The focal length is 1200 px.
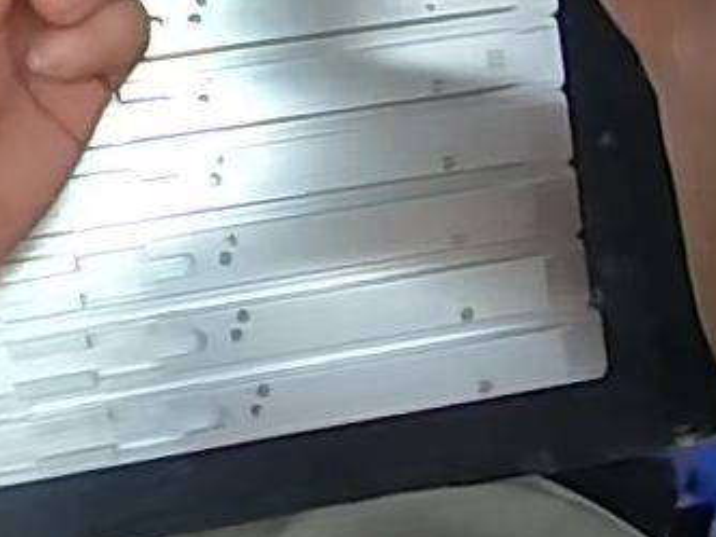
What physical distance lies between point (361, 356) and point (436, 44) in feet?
0.354

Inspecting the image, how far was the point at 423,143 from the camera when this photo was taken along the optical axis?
405 millimetres

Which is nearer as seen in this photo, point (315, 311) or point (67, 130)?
point (67, 130)

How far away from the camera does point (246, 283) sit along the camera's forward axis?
39.6 centimetres

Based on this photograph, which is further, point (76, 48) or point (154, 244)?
point (154, 244)

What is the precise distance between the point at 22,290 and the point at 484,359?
0.516ft

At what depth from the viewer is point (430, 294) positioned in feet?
1.351

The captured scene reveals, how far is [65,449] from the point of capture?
39.4cm

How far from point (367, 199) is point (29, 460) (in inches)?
5.60

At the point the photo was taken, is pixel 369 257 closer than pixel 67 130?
No

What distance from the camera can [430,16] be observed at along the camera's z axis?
1.310ft

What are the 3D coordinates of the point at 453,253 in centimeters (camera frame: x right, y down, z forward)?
(3.2, -0.5, 41.1)

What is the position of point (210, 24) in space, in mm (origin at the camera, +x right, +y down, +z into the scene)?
(-48, -79, 384)

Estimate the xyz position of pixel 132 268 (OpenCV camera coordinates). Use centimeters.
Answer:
(-7.4, 0.0, 39.0)

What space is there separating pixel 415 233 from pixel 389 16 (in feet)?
0.240

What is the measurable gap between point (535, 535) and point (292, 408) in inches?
5.47

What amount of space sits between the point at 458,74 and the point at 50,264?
14.9 cm

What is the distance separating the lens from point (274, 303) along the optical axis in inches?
15.69

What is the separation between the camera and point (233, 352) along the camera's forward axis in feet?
1.302

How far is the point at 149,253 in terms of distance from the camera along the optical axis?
39.0 centimetres

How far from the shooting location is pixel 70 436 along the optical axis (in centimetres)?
39.4
